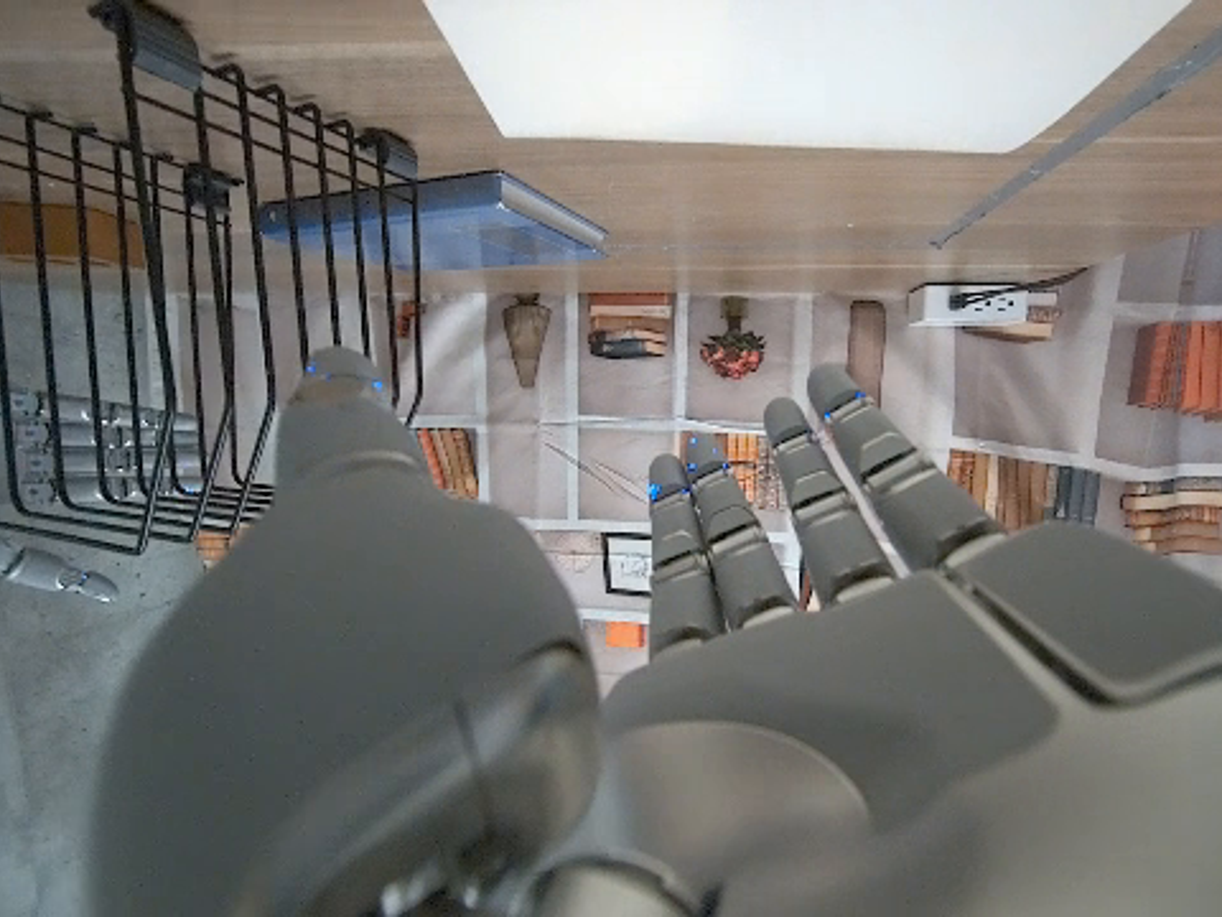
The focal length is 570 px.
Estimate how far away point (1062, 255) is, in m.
0.622
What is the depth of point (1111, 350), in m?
0.788
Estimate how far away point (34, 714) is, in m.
0.870
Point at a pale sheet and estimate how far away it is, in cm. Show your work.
Location: (805, 64)
Endpoints: (467, 76), (1108, 76)
Size in pixels = 1108 - 467 = 641 px
Real size ≈ 30.2 cm
Depth = focal length * real size / size in pixels = 570 * 30.2 / 641 = 26.9 cm
